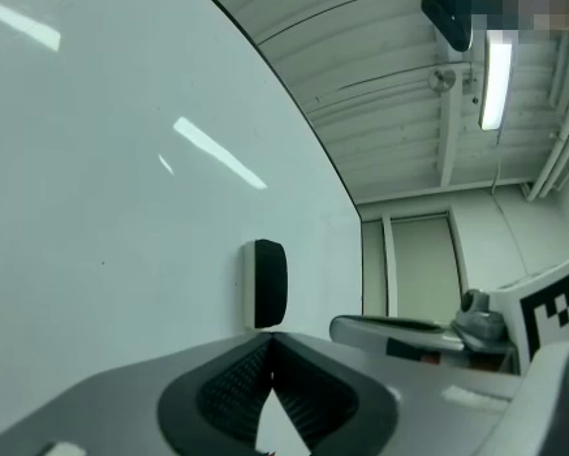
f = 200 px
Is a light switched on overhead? Yes, a long light fixture is glowing near the ceiling.
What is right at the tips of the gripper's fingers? A black and white eraser
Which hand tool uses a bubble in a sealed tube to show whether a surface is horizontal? A spirit level
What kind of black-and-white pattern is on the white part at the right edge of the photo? Checkered
how much farther is the spot at (389, 117) compared to the spot at (323, 295)
Answer in cm. No need to be exact. 103 centimeters
Determine the distance from the spot at (190, 278) to the eraser at (268, 284). Answer in cm. No need to be exact. 10 centimeters
Need depth of the spot at (190, 278) from the camera. Answer in cm. No need to be exact. 18 centimeters
Between the spot at (323, 295) and the spot at (128, 94), how far is it? Answer in cm. No need to be exact. 47 centimeters
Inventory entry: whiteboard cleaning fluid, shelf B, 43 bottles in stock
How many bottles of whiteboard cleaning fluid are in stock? 43 bottles
